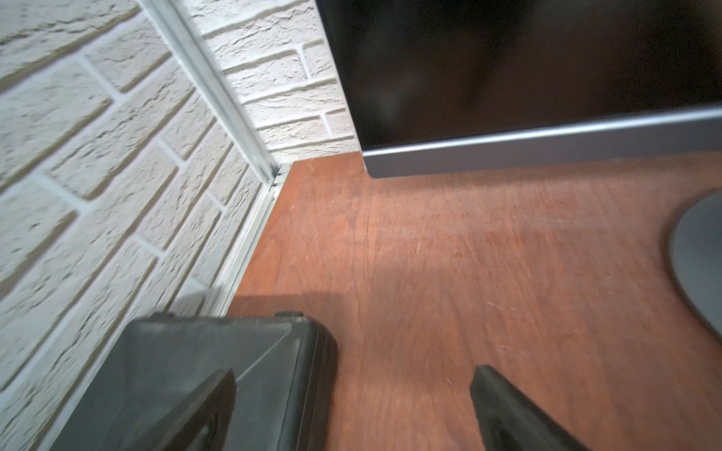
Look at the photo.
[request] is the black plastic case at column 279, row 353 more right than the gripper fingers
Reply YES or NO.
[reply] NO
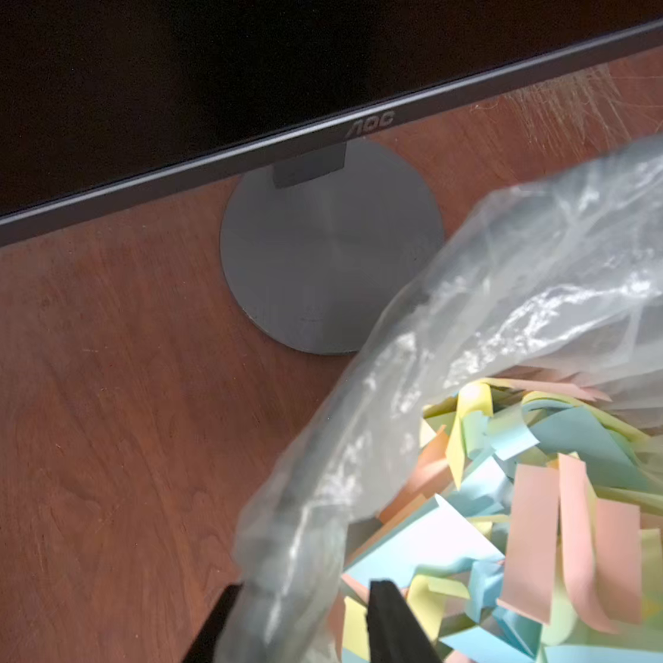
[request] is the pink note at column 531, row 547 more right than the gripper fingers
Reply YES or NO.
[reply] YES
